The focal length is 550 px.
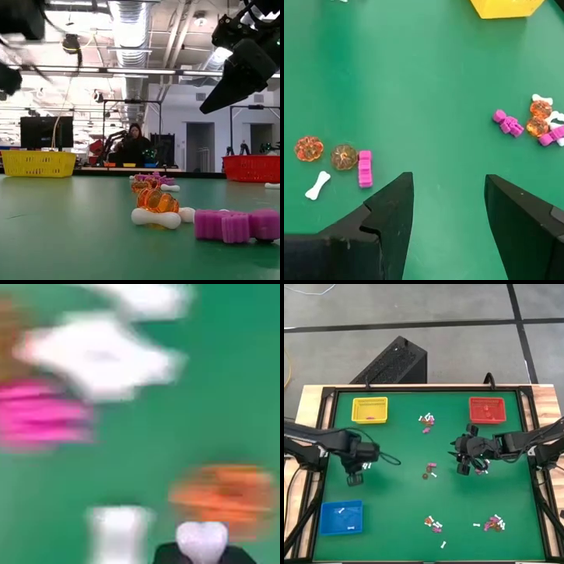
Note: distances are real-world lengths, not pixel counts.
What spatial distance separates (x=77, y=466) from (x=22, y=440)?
16 millimetres

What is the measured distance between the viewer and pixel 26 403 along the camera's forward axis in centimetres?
14.0

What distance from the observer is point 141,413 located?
0.142 metres

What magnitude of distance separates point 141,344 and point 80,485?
0.135 feet

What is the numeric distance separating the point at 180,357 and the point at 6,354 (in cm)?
4.2

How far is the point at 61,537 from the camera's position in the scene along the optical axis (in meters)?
0.153

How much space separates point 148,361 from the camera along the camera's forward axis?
0.137 meters

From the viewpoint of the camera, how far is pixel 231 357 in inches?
5.46

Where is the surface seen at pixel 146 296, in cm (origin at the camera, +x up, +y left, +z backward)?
(3.0, -0.2, -13.3)

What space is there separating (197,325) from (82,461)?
0.046 m

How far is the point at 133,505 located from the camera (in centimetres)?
15.1

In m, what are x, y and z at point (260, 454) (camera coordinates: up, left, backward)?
(-0.008, -0.033, -0.148)

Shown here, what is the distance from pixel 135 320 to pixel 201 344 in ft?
0.057

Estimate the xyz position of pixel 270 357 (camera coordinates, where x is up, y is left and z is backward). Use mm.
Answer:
(16, -33, -139)

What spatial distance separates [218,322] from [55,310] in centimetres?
3.9

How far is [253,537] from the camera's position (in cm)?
15.8

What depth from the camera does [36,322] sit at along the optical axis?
133 millimetres

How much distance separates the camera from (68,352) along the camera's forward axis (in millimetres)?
135
